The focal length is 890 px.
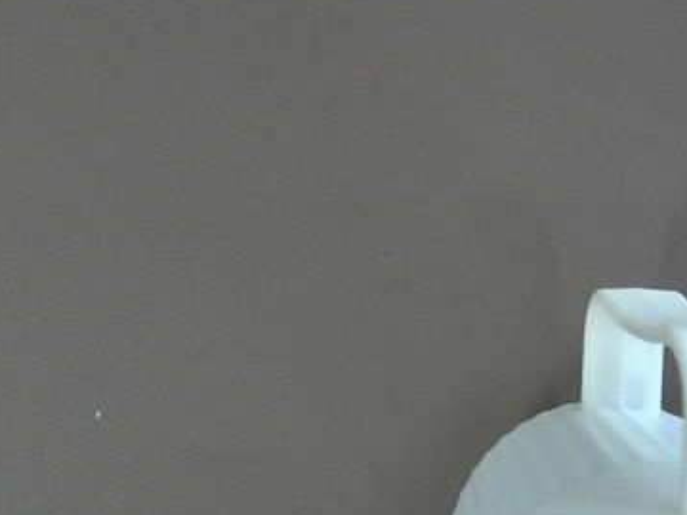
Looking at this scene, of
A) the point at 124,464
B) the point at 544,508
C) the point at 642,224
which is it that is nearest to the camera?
the point at 544,508

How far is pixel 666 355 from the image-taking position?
227 millimetres

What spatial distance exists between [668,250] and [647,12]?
0.207 ft

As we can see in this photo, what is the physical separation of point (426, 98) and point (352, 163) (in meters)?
0.026

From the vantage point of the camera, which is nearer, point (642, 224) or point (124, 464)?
point (642, 224)

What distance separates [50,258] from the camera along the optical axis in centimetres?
25.1

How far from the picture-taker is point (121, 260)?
9.78 inches

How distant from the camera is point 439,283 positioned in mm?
238

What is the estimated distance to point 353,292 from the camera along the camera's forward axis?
0.791 ft

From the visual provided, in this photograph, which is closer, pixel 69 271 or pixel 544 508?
pixel 544 508

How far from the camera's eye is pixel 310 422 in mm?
245

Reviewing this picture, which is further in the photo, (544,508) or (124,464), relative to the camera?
(124,464)

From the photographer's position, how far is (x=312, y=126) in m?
0.240

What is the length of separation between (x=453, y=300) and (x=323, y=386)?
0.043 m

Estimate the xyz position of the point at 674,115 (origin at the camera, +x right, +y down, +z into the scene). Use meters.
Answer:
(0.087, -0.037, 0.228)

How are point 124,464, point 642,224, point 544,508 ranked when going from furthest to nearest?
point 124,464 → point 642,224 → point 544,508

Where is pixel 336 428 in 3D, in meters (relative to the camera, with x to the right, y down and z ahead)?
(-0.002, 0.047, 0.244)

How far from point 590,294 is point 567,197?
27mm

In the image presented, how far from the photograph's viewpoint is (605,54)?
229 millimetres

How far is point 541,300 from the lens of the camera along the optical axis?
23.5 cm

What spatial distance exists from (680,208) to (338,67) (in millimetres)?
98

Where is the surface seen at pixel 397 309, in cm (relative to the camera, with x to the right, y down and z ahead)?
(1.5, 1.4, 24.0)
